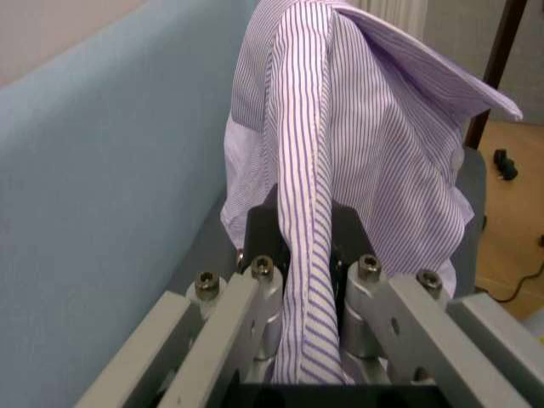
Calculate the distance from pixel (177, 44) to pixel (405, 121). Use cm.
approx. 55.7 centimeters
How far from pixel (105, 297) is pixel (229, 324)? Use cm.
approx. 56.0 centimeters
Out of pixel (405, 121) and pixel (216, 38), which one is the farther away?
pixel (216, 38)
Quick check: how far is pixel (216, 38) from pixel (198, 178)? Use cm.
approx. 27.2 centimeters
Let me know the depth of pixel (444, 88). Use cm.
approx. 16.9 centimeters
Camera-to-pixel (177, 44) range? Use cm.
approx. 59.5 centimeters
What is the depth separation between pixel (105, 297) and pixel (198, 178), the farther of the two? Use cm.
approx. 19.2 centimeters
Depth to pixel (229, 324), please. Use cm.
approx. 7.2 centimeters
